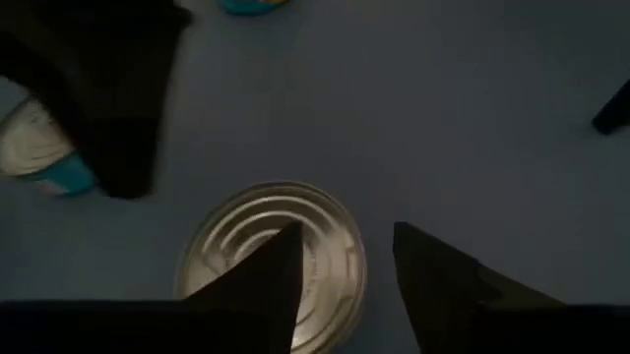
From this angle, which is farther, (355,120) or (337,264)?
(355,120)

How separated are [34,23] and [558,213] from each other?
0.230 meters

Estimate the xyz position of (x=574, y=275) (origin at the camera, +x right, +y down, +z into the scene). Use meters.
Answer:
(0.119, 0.045, 0.148)

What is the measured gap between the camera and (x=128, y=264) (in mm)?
190

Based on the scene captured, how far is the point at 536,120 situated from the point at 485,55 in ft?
0.206

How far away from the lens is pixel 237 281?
0.064 meters

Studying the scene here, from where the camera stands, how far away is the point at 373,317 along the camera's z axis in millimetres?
154

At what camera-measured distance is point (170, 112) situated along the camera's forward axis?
250 millimetres

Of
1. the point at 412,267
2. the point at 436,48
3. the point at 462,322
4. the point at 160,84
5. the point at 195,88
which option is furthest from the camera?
the point at 195,88

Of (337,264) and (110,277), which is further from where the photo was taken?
(110,277)

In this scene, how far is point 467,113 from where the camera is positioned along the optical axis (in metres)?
0.203

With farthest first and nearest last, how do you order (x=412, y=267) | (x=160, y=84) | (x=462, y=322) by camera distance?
(x=160, y=84) > (x=412, y=267) > (x=462, y=322)

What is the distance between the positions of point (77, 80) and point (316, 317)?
12.4cm

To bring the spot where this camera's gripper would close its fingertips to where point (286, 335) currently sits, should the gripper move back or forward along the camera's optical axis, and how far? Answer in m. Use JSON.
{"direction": "back", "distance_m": 0.032}

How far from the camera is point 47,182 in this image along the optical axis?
206mm

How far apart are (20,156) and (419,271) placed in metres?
0.257

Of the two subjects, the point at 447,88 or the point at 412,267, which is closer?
the point at 412,267

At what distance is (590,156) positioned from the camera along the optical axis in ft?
0.573

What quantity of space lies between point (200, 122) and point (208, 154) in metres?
0.033

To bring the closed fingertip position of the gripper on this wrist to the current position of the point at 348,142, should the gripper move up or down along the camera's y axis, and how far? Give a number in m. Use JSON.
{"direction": "up", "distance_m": 0.042}

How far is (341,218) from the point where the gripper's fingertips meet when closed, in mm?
37

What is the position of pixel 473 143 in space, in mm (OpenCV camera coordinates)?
(93, -22, 191)

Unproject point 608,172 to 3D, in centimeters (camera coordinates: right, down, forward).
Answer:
(15.4, -0.4, 16.9)

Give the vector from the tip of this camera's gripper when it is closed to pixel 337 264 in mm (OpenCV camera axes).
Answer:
(-3, 18, 27)

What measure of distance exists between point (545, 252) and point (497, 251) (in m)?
0.022

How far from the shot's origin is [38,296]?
19.0 centimetres

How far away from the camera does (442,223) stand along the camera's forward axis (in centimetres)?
17.1
